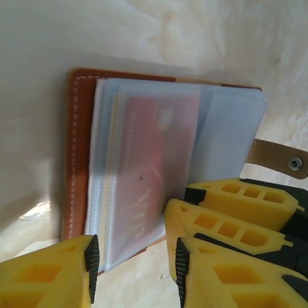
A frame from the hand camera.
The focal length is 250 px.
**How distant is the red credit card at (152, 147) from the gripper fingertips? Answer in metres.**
0.048

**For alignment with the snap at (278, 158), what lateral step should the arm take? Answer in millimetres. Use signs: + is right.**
+105

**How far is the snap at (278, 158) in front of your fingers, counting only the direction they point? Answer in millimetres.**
100

